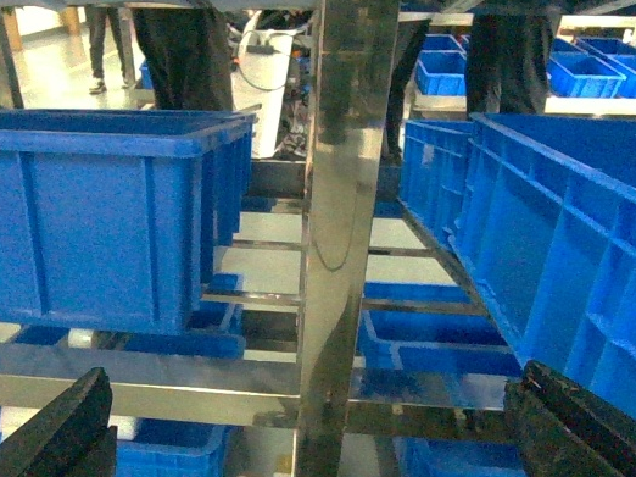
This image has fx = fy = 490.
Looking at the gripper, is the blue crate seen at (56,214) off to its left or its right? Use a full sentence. With respect to the fingers, the blue crate seen at (56,214) is located on the left.
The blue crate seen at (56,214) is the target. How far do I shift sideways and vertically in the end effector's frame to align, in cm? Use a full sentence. The sideways and vertical offset from the gripper's axis to the blue crate seen at (56,214) is 19.0 cm to the left and 10.4 cm down.
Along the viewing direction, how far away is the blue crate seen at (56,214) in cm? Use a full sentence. Relative to the camera, the blue crate seen at (56,214) sits at a depth of 41.2 cm.
